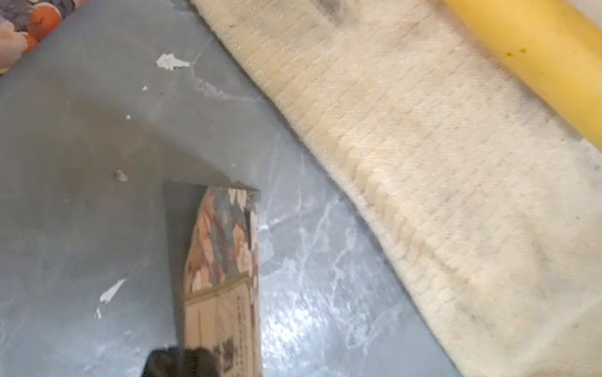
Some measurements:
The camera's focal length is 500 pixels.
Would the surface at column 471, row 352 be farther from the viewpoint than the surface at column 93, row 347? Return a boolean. True
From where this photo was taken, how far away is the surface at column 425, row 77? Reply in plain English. 18.2 cm or so.
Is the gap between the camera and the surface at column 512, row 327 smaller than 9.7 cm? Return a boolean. False
